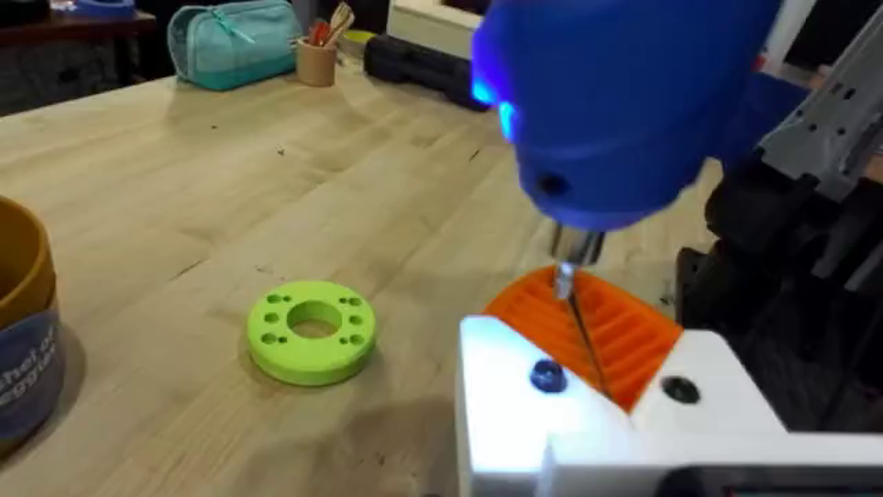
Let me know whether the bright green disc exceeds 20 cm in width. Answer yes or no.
No.
